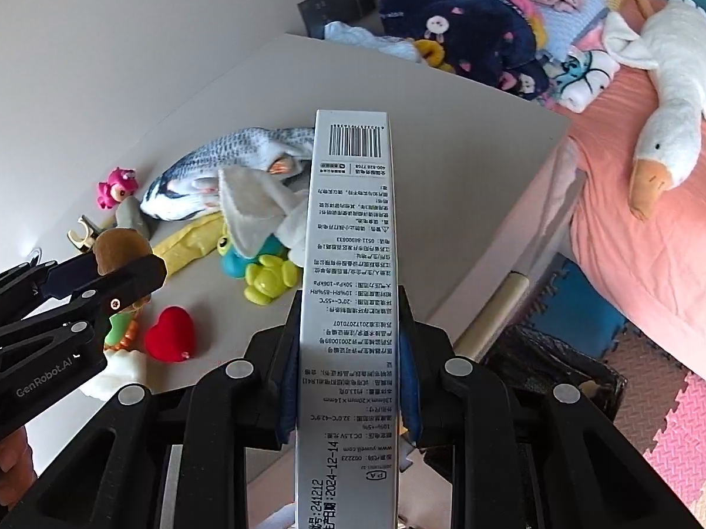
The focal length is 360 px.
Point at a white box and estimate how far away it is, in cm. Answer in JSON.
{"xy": [348, 389], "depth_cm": 8.9}
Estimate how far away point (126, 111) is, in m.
0.463
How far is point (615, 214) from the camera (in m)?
0.591
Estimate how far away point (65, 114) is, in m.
0.394
